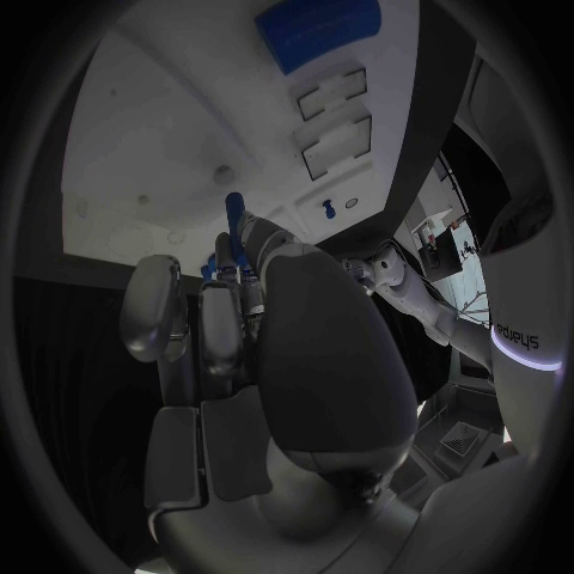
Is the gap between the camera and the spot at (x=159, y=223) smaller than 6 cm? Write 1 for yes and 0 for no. 0
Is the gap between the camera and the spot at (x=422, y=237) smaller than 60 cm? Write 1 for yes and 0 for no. 0
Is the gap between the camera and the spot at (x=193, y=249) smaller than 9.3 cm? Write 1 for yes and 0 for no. 0
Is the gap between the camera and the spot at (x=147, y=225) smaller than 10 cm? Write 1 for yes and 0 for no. 0
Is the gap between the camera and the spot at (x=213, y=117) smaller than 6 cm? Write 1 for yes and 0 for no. 0
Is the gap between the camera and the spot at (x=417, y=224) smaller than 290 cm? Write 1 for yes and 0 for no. 1
